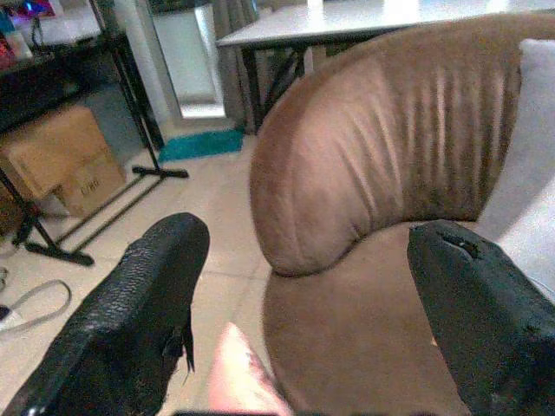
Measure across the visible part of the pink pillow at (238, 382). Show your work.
Physical size ~ 10.9 cm
Edge pixels: (210, 401), (263, 367)
Size in pixels = sqrt((263 - 210)**2 + (401 - 367)**2) = 63 px
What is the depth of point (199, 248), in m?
0.092
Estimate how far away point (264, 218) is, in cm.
58.9
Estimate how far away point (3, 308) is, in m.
1.110
